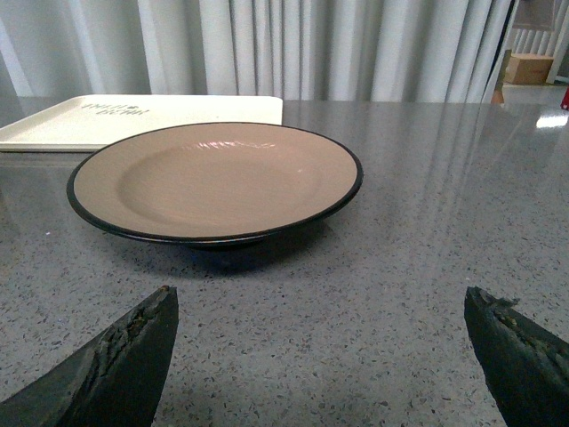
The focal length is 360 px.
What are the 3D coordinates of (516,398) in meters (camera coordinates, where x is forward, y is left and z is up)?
(0.080, -0.053, -0.041)

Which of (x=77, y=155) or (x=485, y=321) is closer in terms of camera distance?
(x=485, y=321)

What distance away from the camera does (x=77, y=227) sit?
0.291 meters

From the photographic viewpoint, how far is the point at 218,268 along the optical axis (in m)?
0.246

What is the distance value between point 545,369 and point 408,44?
70.0 centimetres

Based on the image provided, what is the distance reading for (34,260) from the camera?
0.252 meters

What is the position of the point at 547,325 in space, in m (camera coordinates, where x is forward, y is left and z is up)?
(0.203, -0.152, -0.062)

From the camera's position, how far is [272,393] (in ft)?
0.540

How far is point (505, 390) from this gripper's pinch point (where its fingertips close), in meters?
0.051

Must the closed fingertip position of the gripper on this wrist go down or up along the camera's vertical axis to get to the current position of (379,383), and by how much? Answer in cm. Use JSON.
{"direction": "down", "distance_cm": 5.7}

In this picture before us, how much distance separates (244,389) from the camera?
167mm

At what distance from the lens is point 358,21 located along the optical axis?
62.8 centimetres

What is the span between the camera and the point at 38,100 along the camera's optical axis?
697mm

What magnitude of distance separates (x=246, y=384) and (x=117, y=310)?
3.73 inches

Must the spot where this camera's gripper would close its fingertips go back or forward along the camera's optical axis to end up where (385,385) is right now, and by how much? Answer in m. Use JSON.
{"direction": "forward", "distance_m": 0.068}

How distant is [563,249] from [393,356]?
0.185 meters

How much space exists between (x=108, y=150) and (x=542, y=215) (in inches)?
15.26

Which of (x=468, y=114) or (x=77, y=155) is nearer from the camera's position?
(x=77, y=155)

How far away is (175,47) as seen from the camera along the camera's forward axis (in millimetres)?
662

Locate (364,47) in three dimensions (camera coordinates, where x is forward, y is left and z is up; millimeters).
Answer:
(668, -151, 323)

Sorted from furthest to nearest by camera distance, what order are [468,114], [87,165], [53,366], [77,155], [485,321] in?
1. [468,114]
2. [77,155]
3. [87,165]
4. [53,366]
5. [485,321]

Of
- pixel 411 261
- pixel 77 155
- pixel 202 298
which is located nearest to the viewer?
pixel 202 298

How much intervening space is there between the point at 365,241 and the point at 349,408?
5.48 inches

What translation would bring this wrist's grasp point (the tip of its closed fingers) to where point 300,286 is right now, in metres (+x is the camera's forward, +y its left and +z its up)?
(0.129, -0.002, -0.022)

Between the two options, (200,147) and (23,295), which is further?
(200,147)

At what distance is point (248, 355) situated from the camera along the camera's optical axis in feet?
0.600

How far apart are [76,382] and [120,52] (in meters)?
0.761
